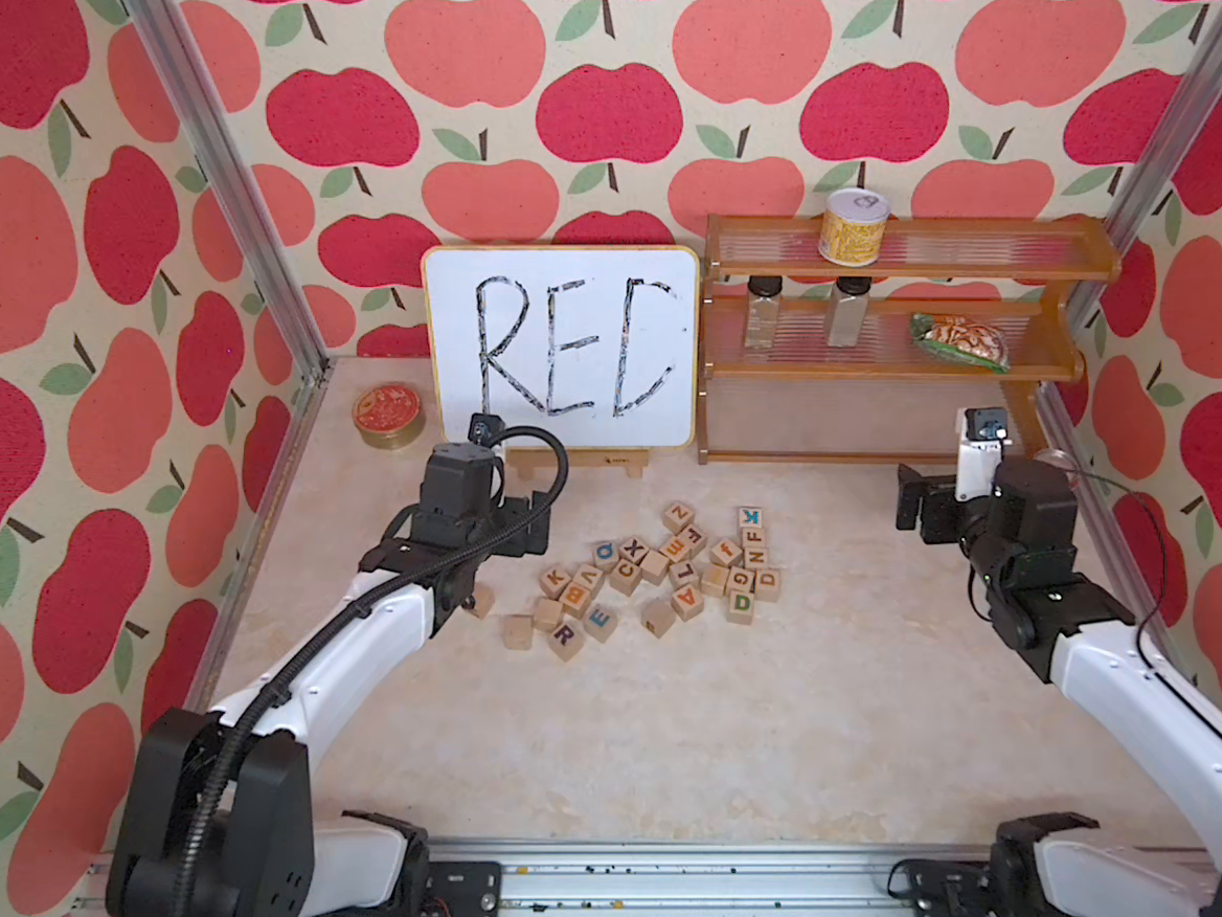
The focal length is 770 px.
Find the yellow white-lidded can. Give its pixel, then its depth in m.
(847, 241), 0.903 m
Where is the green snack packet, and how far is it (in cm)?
(980, 343), 96.2 cm
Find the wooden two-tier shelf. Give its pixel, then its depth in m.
(950, 347), 0.972 m
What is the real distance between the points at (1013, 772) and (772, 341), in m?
0.58
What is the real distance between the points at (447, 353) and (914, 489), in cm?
59.6
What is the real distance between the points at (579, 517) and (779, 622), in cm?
30.0
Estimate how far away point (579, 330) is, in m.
0.98
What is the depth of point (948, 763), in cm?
84.4
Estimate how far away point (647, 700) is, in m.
0.89
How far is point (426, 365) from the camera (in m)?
1.00
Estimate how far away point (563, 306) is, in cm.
96.9
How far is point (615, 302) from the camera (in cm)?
97.0
